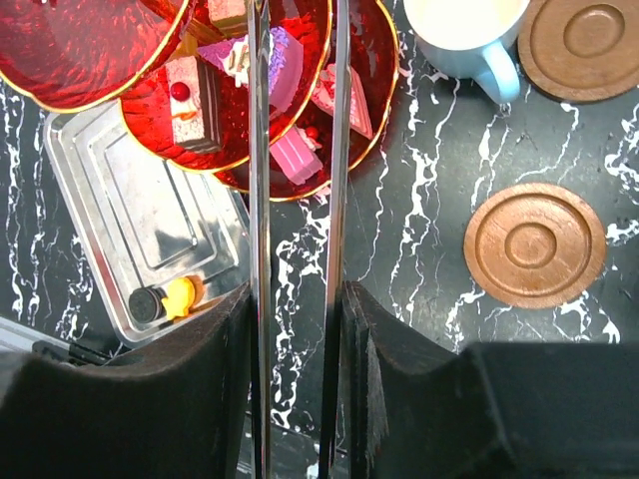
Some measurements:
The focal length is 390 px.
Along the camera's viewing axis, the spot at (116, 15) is 21.0 cm out.
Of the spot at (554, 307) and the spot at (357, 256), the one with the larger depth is the spot at (357, 256).
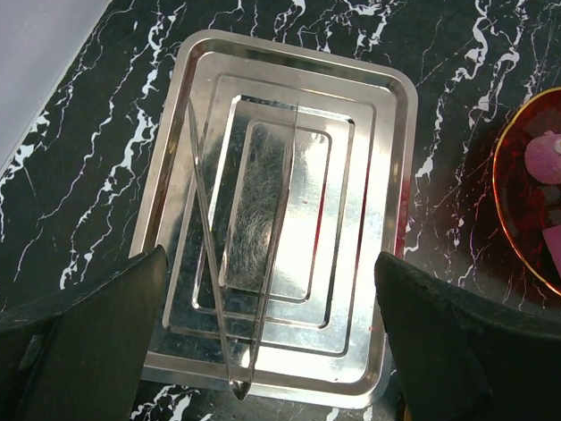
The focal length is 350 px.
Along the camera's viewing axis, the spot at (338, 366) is 33.1 cm out.
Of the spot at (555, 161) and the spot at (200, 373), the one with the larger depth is the spot at (555, 161).
